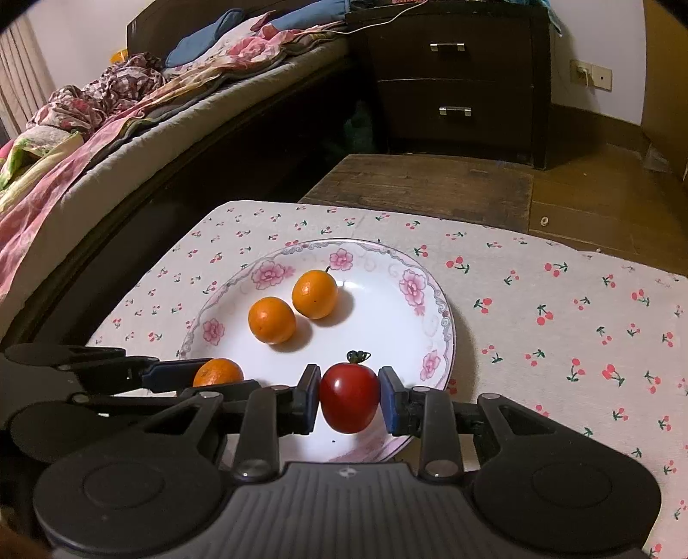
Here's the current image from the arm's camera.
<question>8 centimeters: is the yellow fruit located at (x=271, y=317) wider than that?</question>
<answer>No</answer>
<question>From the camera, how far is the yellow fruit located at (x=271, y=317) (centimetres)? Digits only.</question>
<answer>21.5</answer>
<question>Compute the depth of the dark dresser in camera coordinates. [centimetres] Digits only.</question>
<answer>67.5</answer>
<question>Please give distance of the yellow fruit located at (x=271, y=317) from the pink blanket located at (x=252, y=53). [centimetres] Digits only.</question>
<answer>64.4</answer>
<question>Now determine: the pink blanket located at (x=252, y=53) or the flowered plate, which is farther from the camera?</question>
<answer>pink blanket</answer>
